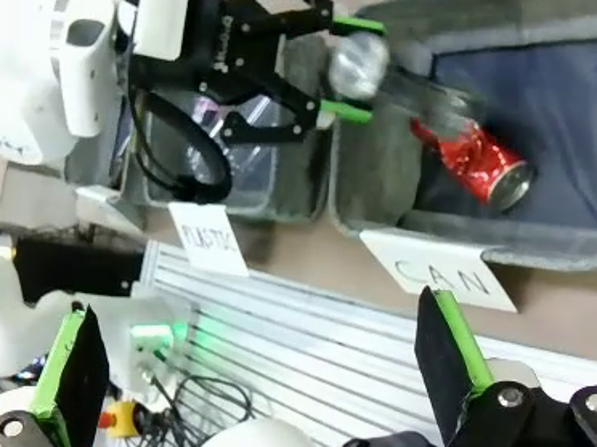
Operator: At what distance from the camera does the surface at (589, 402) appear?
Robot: 95 millimetres
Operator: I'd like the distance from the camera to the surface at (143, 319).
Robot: 1073 millimetres
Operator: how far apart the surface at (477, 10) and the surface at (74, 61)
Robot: 351 millimetres
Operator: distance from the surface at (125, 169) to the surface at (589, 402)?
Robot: 859 millimetres
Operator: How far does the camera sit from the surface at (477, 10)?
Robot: 491 millimetres
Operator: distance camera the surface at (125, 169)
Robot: 884 millimetres
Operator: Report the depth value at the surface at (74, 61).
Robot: 343 millimetres
